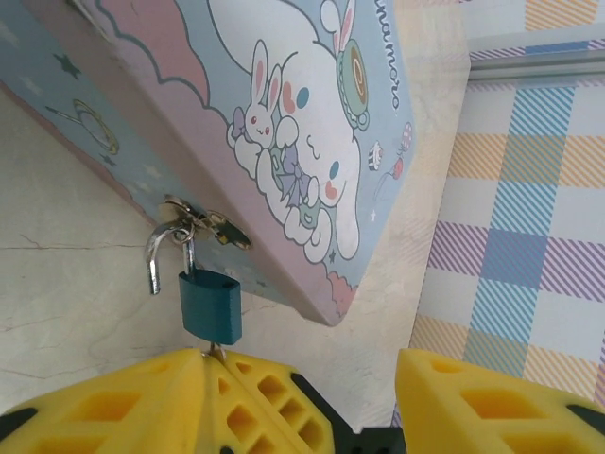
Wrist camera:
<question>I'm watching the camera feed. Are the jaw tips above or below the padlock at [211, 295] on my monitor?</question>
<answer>Below</answer>
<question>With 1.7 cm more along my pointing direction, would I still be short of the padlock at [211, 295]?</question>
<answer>Yes</answer>
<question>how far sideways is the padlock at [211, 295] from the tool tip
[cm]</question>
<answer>Left by 3.1 cm</answer>
